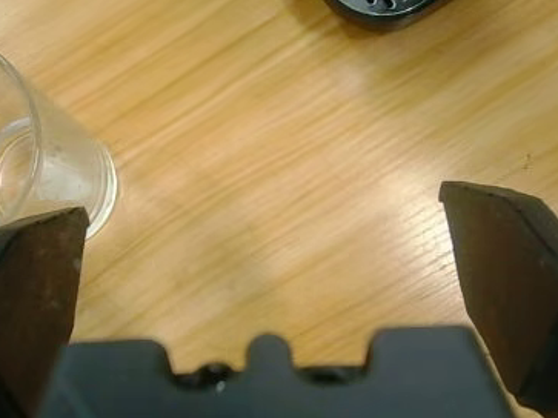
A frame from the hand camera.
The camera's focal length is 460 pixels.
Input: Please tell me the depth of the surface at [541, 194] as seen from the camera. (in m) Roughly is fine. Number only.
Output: 0.23
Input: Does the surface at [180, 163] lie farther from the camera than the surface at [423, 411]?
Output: Yes.
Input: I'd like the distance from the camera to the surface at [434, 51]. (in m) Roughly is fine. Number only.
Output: 0.23
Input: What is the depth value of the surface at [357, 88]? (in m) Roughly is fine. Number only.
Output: 0.23
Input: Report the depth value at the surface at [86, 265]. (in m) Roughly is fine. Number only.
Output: 0.22
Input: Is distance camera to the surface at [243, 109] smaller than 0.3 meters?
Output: Yes.
